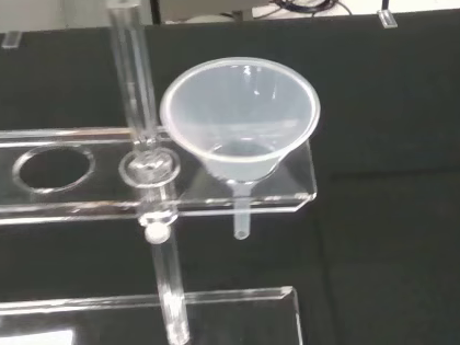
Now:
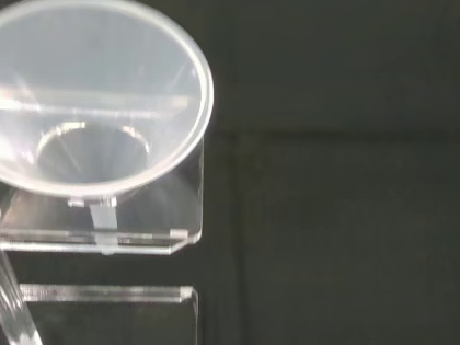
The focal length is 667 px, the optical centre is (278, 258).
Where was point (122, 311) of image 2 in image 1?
[239, 307]
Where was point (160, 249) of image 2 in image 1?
[288, 208]
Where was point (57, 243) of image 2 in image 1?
[222, 208]
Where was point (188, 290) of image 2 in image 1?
[288, 289]
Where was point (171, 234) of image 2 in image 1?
[296, 196]
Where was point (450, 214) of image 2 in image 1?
out of view
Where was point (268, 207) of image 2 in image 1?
[343, 228]
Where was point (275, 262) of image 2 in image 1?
[353, 266]
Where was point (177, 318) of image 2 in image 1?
[281, 308]
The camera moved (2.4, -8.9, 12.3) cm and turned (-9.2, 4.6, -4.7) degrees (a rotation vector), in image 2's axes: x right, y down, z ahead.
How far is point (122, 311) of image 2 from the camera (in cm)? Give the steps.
Same point in image 1: (239, 307)
Lens distortion: small
Corrected for the turn = (239, 307) rotated by (9.2, -4.6, 4.7) degrees = (185, 194)
Shift in y = 194 - 311 = -117 px
Pixels from centre = 194 - 258 = -64 px
Depth = (focal length * move down - pixels from centre * move ahead) / shift = (667 * (-8.9) - (-64) * 12.3) / (-117) = (-5936.3 - (-787.2)) / (-117) = -5149.1 / (-117) = 44.0 cm
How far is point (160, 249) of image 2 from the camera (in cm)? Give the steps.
Same point in image 1: (288, 208)
Lens distortion: small
Corrected for the turn = (288, 208) rotated by (9.2, -4.6, 4.7) degrees = (243, 97)
Shift in y = 97 - 249 = -152 px
Pixels from centre = 97 - 258 = -161 px
Depth = (focal length * move down - pixels from centre * move ahead) / shift = (667 * (-8.9) - (-161) * 12.3) / (-152) = (-5936.3 - (-1980.3)) / (-152) = -3956 / (-152) = 26.0 cm
